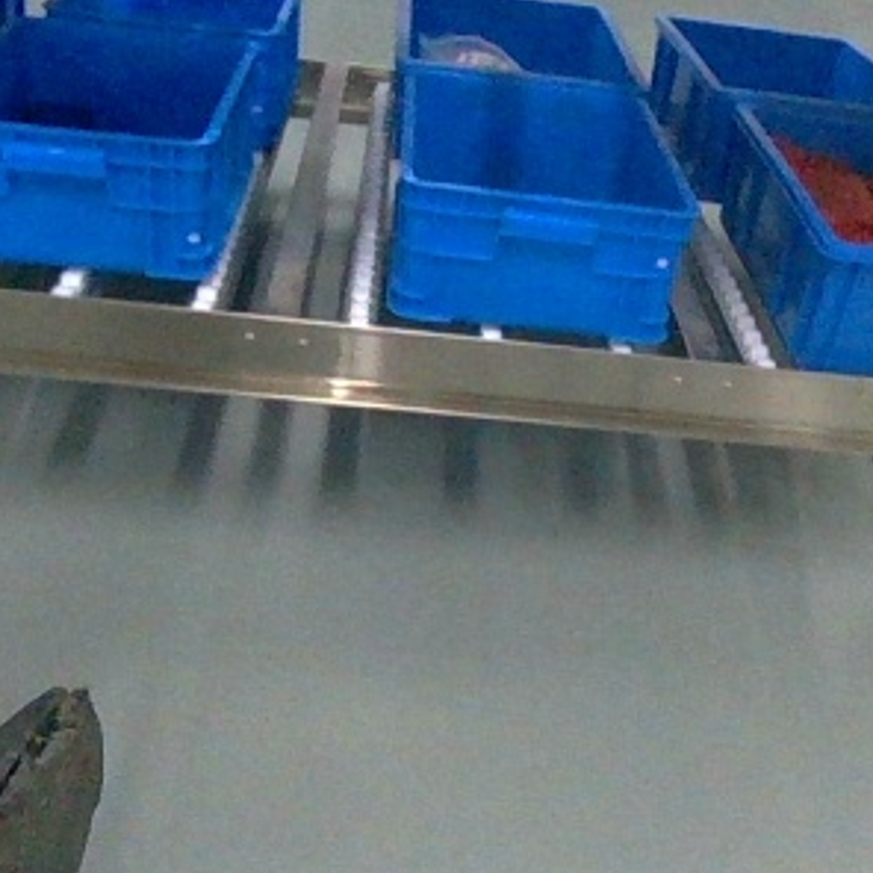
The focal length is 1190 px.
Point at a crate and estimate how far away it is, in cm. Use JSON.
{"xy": [479, 240], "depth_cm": 126.4}
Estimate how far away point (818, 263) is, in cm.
128.8
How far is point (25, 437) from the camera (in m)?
1.593
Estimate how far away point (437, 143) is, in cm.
163.7
